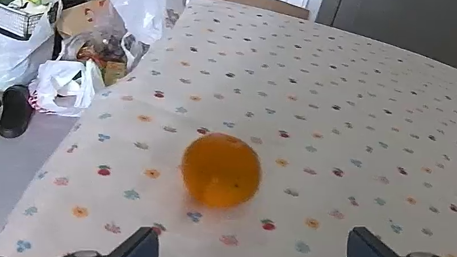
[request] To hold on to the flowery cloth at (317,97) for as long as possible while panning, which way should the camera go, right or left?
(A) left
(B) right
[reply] B
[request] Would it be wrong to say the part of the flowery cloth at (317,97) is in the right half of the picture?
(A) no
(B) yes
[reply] A
